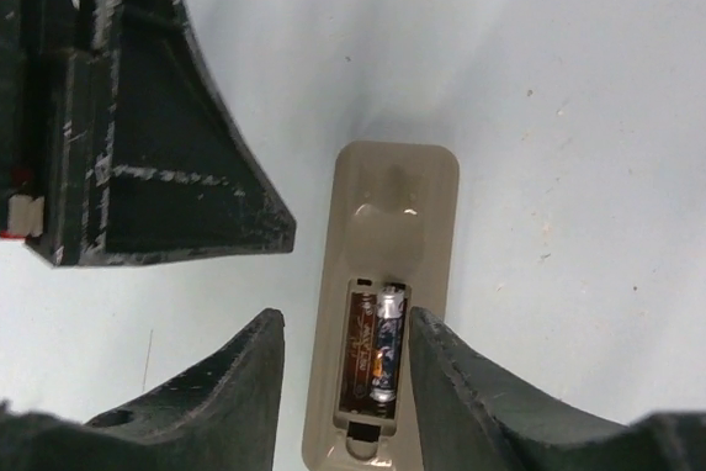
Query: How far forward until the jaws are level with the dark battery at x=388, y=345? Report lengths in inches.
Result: 0.7
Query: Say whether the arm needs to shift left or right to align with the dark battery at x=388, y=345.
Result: right
